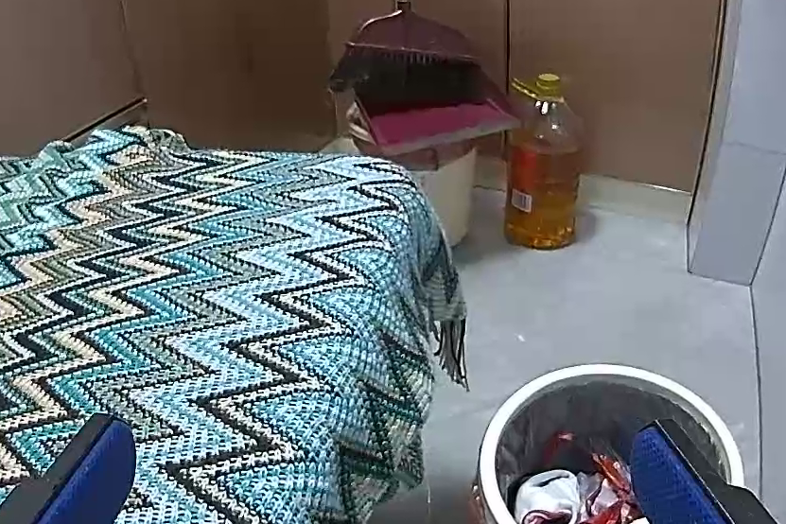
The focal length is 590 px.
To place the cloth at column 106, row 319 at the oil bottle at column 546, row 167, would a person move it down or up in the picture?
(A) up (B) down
A
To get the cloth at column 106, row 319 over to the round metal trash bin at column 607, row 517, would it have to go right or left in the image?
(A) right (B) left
A
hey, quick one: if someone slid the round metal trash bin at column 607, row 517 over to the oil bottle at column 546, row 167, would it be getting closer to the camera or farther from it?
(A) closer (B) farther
B
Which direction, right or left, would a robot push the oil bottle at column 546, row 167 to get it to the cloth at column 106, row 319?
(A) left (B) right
A
